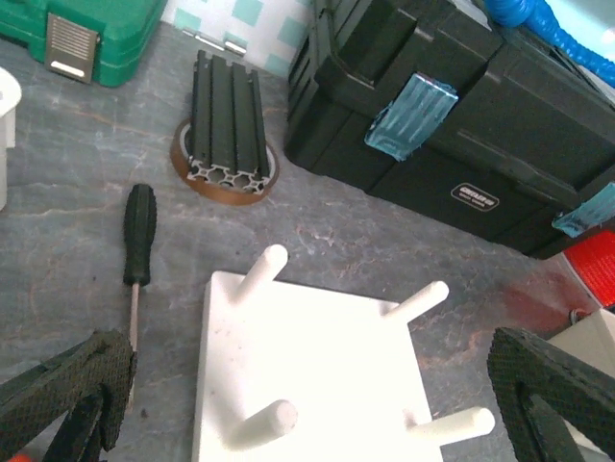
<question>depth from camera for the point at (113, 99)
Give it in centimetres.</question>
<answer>32.8</answer>
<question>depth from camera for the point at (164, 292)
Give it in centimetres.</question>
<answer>24.4</answer>
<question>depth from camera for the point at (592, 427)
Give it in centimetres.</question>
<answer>6.1</answer>
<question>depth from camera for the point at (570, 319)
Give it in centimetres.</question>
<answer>45.8</answer>
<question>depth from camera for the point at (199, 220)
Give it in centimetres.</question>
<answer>29.2</answer>
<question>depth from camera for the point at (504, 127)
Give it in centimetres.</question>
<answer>34.4</answer>
